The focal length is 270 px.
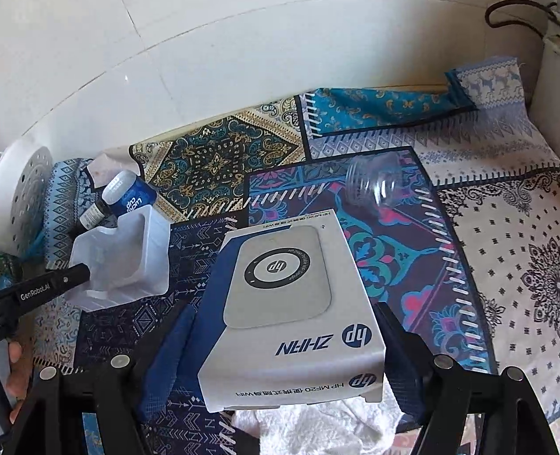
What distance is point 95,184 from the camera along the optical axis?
0.357m

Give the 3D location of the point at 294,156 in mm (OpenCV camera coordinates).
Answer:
(18, -86, 320)

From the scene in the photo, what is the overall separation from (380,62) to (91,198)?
449 mm

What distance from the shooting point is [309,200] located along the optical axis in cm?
27.6

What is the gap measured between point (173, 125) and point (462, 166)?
37.5 cm

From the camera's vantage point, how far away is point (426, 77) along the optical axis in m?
0.280

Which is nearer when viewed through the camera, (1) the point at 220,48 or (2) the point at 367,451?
(2) the point at 367,451

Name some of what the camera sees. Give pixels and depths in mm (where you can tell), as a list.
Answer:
- crumpled white tissue (317,431): 144 mm
- white perforated disc (15,201)
- clear plastic jar (375,186)
- patterned cloth (529,276)

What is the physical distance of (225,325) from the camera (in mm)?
107

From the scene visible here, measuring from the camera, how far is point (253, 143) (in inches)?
13.67

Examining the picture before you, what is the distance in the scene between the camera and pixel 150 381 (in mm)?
66

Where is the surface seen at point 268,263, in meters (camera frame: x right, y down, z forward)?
(-0.006, 0.019, 0.139)

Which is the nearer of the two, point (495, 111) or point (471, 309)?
point (471, 309)

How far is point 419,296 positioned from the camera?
195 mm

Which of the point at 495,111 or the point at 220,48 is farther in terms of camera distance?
the point at 220,48

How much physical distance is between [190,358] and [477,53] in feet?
1.440

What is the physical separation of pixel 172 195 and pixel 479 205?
1.188 ft

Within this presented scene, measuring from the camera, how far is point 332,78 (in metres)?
0.295
